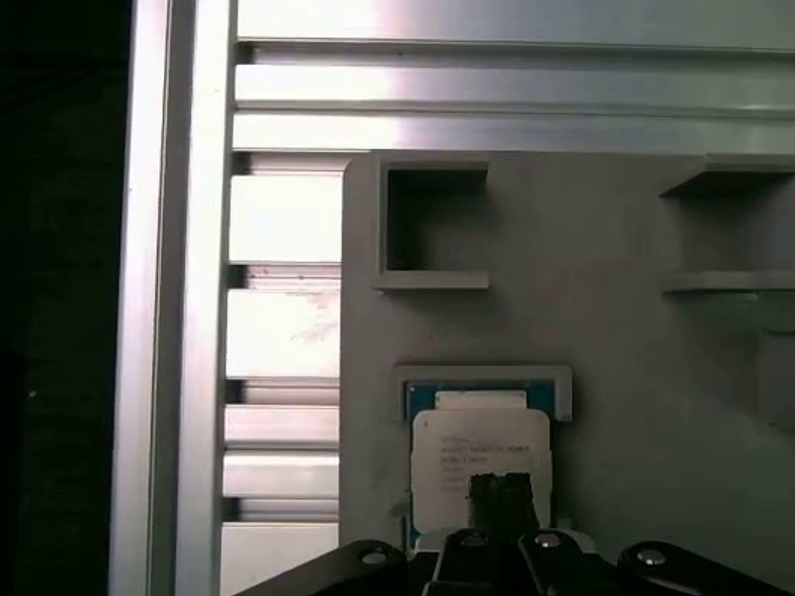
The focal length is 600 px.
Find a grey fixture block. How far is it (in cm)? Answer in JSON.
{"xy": [743, 220], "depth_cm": 19.5}
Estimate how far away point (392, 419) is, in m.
0.20
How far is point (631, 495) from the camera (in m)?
0.20
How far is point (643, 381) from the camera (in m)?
0.20
